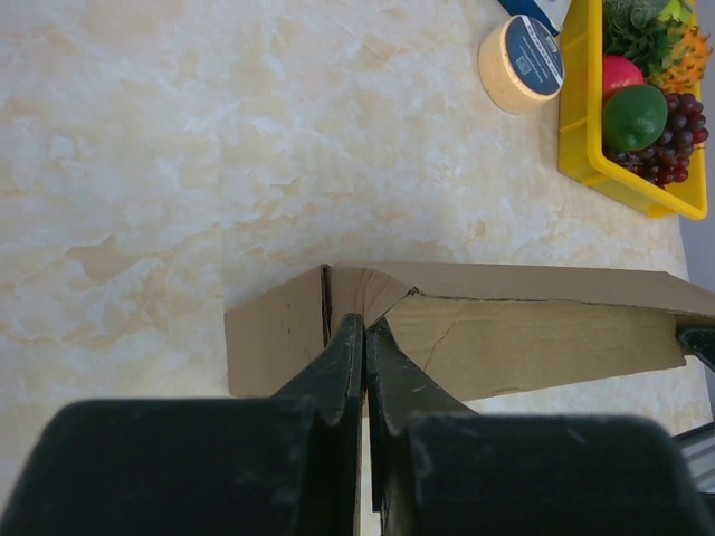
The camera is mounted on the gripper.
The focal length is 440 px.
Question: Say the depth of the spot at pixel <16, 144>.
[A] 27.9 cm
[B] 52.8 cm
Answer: [A]

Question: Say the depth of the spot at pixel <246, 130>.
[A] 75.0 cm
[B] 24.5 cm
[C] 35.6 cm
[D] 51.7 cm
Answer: [C]

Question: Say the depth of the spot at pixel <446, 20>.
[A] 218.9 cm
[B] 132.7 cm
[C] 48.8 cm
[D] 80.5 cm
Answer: [C]

